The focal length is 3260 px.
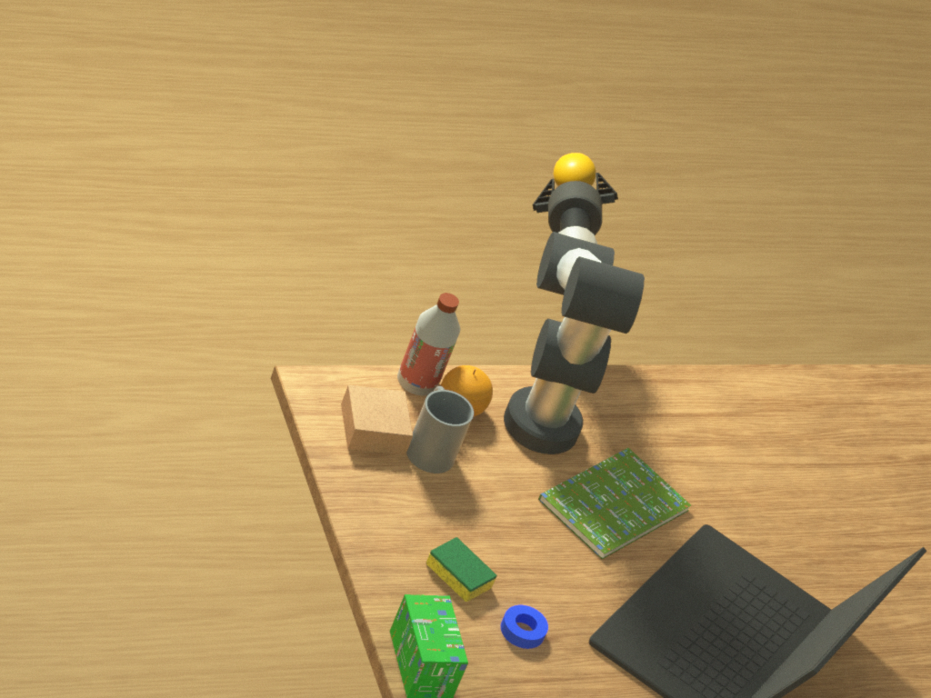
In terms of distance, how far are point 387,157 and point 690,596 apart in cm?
176.2

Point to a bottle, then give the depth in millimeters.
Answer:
[430, 347], 4766 millimeters

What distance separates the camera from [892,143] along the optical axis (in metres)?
6.72

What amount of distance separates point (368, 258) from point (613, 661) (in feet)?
5.25

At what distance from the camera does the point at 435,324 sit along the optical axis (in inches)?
187.02

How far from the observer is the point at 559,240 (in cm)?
489.7

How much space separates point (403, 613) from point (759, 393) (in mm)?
893

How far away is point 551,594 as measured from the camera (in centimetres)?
460.5

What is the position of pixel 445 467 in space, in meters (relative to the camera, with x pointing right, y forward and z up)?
(-0.030, 4.715, -0.172)

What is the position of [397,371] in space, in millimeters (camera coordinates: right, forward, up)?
(-101, 4854, -33)

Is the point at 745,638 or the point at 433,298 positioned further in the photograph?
the point at 433,298

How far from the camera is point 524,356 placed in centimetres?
589.9

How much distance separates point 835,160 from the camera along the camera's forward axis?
21.726 feet

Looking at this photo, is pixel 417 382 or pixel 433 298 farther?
pixel 433 298

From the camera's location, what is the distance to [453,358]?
19.156 feet

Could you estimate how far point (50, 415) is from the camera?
5.44 meters

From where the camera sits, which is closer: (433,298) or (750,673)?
(750,673)

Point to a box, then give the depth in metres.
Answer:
(376, 420), 4.700 metres

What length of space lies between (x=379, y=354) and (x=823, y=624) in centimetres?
137.0
